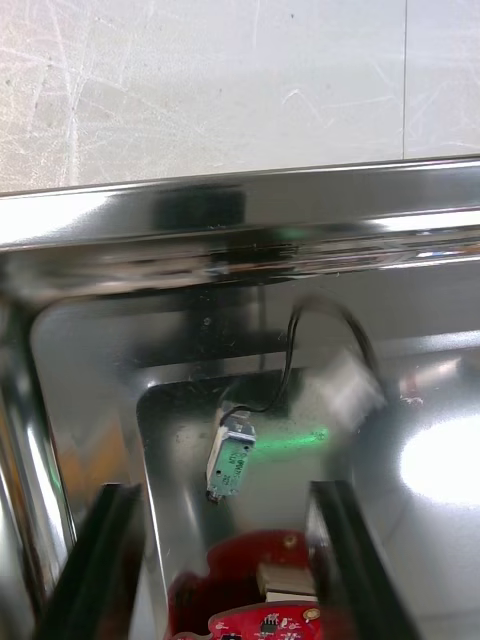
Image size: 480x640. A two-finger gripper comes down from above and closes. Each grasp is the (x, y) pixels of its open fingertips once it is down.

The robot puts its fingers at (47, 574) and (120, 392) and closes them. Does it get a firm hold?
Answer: No

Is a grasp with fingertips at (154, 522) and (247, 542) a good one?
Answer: No

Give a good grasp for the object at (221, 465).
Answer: [[176, 441], [275, 461]]

